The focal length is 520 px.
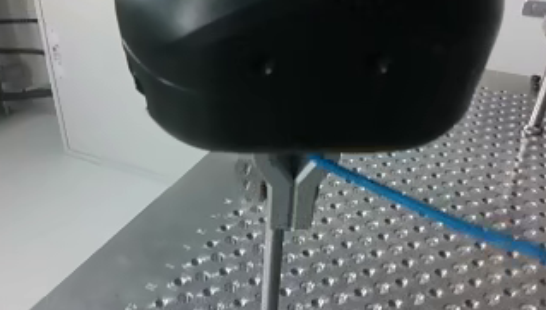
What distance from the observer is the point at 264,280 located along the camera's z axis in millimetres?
232

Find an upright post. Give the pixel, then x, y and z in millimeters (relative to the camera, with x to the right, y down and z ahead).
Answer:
(271, 293), at (-1, 63, 233)

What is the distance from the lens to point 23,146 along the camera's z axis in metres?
1.798

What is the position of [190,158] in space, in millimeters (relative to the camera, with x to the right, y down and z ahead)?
(-249, 10, 1569)

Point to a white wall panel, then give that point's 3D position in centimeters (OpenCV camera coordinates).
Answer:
(88,71), at (-55.1, -25.0, 155.2)

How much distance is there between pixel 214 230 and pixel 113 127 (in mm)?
1359

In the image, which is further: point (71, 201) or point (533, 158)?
point (71, 201)

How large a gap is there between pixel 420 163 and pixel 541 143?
131 mm

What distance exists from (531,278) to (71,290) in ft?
0.921

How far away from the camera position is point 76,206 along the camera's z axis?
151.0 centimetres

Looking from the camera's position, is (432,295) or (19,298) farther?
(19,298)

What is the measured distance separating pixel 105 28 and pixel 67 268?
66.2 centimetres

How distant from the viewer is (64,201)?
1529 mm

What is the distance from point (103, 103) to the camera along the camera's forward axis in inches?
62.52

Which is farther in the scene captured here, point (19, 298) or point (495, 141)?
point (19, 298)

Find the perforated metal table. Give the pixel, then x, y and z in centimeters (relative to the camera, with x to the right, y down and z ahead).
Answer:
(411, 309), at (8.0, 8.9, 29.9)

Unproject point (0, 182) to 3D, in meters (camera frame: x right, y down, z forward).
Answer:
(-0.854, 0.086, 1.603)

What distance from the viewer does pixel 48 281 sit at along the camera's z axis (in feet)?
4.106

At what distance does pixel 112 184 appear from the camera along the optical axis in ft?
5.307

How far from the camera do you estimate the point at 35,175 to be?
1.642 metres

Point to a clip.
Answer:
(291, 192)
